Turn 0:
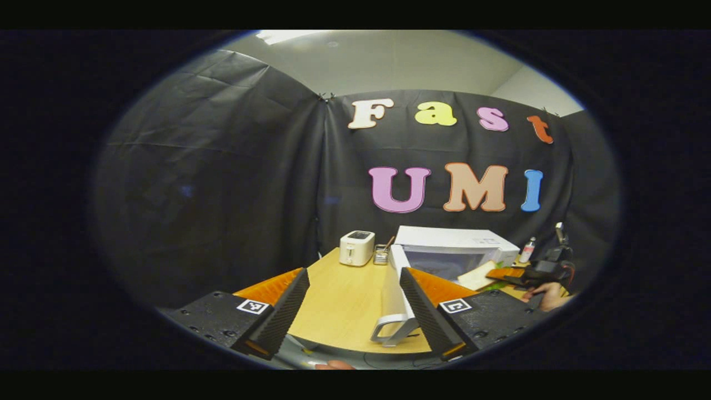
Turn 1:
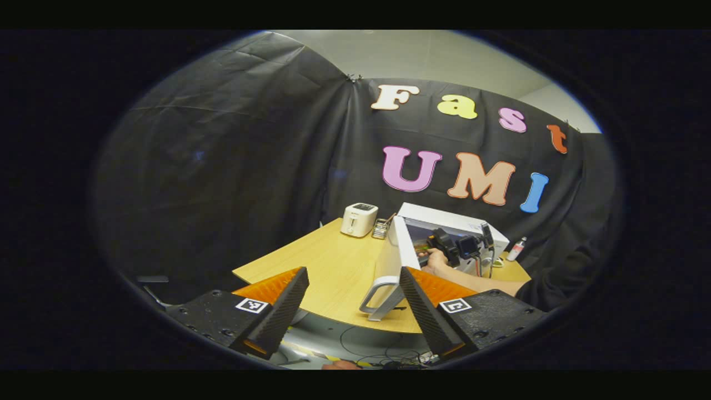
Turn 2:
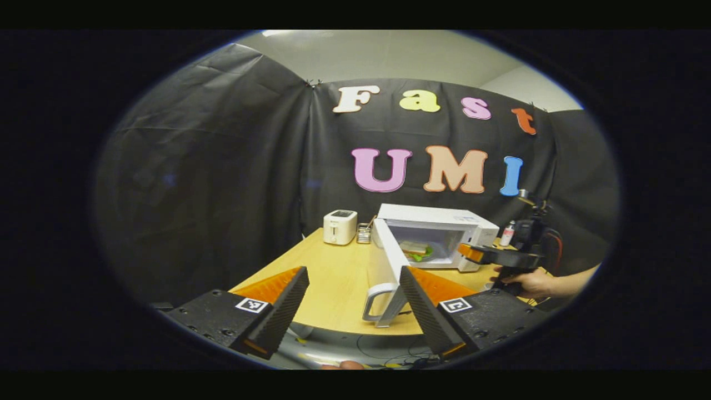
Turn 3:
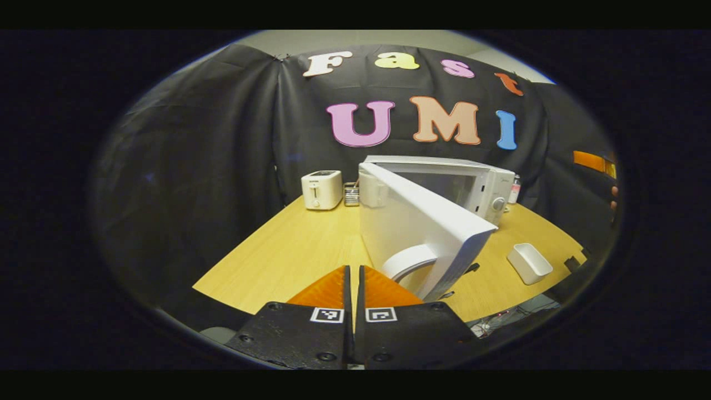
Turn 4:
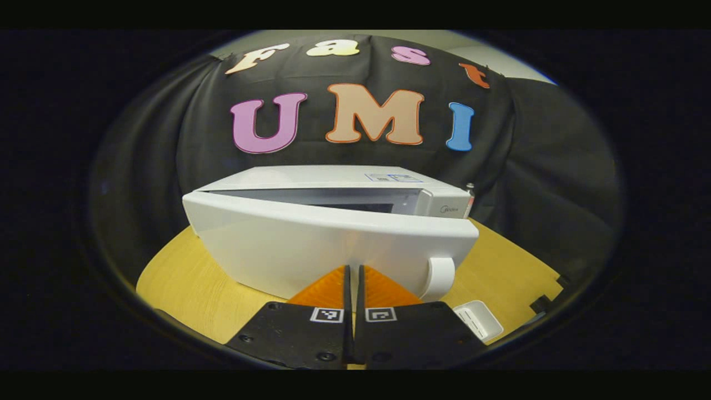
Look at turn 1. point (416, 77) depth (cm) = 73.9
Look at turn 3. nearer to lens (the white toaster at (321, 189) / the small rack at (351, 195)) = white toaster
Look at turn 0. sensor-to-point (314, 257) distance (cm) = 102.4
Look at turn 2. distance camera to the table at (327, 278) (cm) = 55.1
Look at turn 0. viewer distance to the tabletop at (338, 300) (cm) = 52.7
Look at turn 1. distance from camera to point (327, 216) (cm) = 112.4
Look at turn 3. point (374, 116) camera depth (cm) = 71.2
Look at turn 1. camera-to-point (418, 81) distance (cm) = 72.9
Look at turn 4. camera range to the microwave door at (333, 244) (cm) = 14.3
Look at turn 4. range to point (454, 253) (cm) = 14.0
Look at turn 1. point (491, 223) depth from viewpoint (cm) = 78.4
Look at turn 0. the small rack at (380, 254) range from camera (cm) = 83.2
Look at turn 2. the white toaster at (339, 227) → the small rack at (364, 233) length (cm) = 16.7
